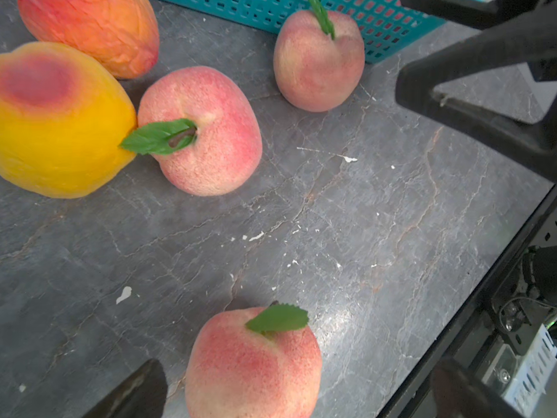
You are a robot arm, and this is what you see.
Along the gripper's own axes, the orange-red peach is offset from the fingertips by 12.0 cm to the left, 11.0 cm up and 13.1 cm forward.
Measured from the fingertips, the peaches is 13.4 cm away.
